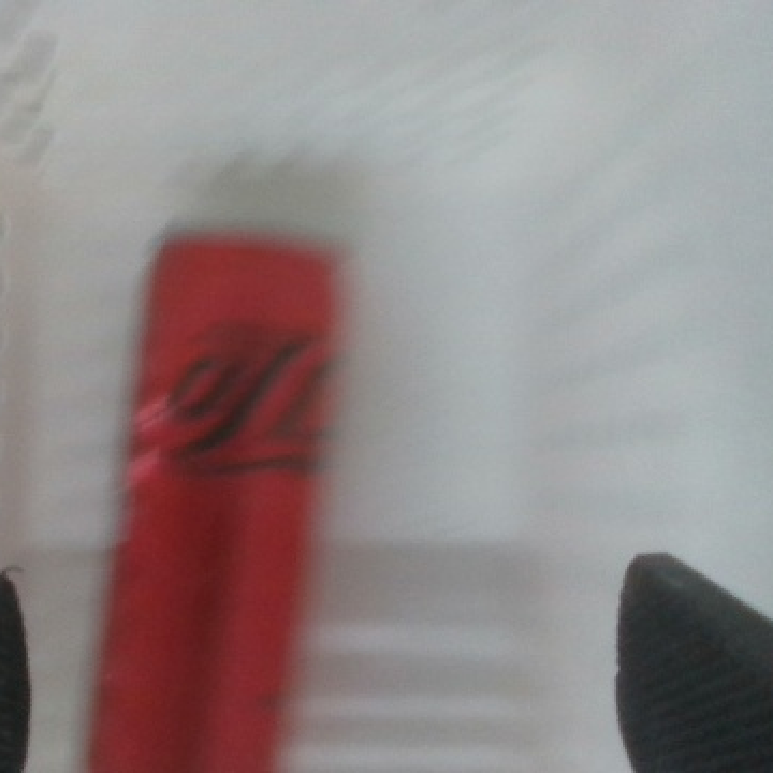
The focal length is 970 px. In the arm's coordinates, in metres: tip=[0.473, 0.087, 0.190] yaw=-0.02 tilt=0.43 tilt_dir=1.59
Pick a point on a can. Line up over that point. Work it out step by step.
Can: pixel (226, 494)
Where the gripper would land: (321, 550)
Gap right in the picture ~ -0.022 m
Gap up in the picture ~ 0.015 m
Picture right, in the arm's axes = (cos(yaw), sin(yaw)) = (cos(-0.02), sin(-0.02)) = (1.000, -0.020)
Picture up, in the arm's axes = (-sin(yaw), cos(yaw)) = (0.020, 1.000)
Move = gap right * picture right + gap up * picture up = -0.022 * (1.000, -0.020) + 0.015 * (0.020, 1.000) = (-0.022, 0.015) m
New position = tip + move = (0.473, 0.087) + (-0.022, 0.015) = (0.451, 0.102) m
Distance to move = sqrt((-0.022)**2 + 0.015**2) = 0.027 m
Lined up already (within 0.02 m)? 0.027 >= 0.02, so no
